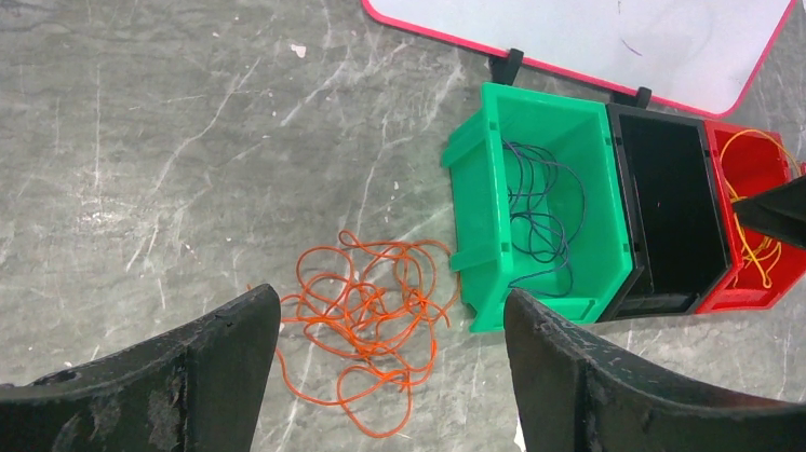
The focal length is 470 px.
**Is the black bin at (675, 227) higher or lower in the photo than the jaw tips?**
Higher.

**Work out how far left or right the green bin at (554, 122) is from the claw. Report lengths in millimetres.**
126 millimetres right.

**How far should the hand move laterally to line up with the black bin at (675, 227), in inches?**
10.3 inches right.

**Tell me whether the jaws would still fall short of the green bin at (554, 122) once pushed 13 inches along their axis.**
No.

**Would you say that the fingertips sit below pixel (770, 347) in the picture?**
No.

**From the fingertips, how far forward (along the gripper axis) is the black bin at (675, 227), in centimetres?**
21.3 centimetres.

